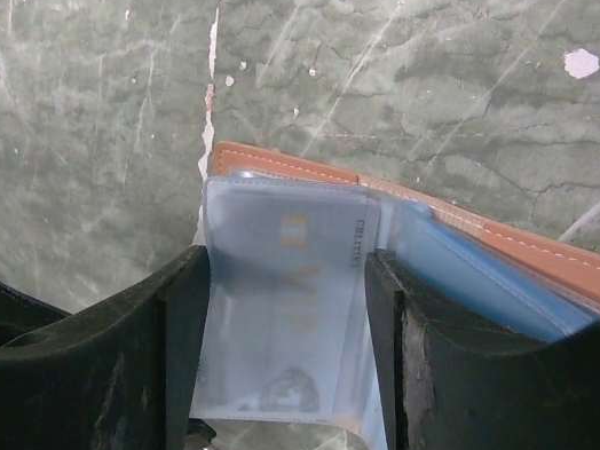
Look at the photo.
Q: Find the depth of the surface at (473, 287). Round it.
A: 5in
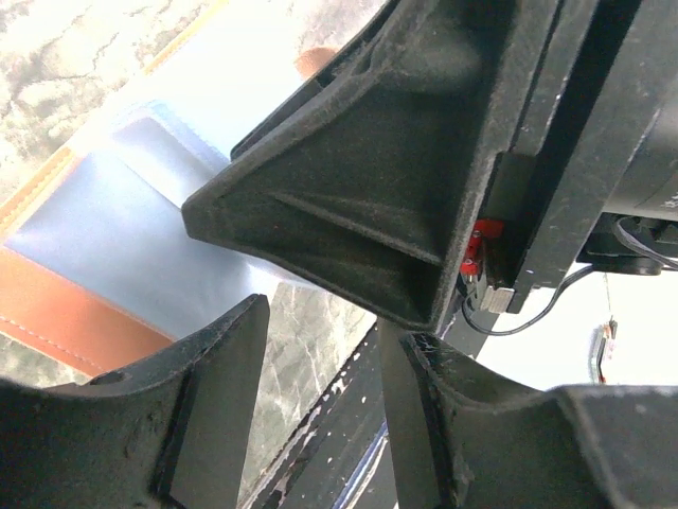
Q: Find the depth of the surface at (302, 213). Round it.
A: 4in
